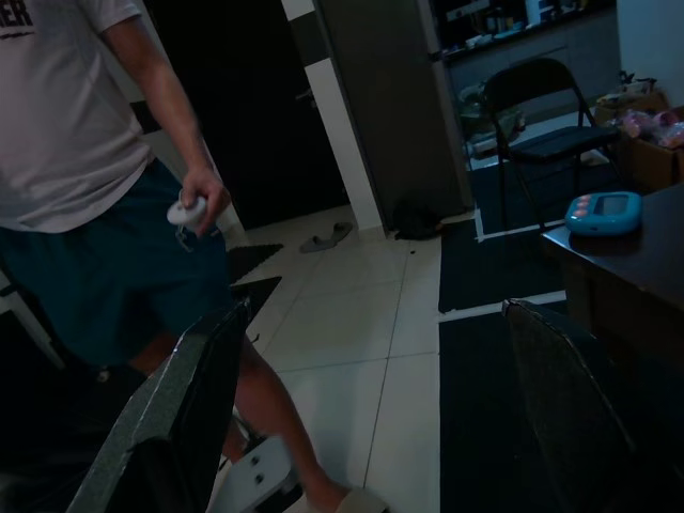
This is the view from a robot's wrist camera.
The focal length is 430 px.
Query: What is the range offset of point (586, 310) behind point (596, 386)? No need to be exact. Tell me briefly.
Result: Looks like 487 mm.
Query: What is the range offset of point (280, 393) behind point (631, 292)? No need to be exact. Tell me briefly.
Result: Looks like 525 mm.
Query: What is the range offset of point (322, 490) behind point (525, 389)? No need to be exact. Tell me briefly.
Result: Looks like 904 mm.
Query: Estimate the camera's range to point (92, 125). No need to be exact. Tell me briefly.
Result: 754 mm.
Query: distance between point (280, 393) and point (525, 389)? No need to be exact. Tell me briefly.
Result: About 955 mm.
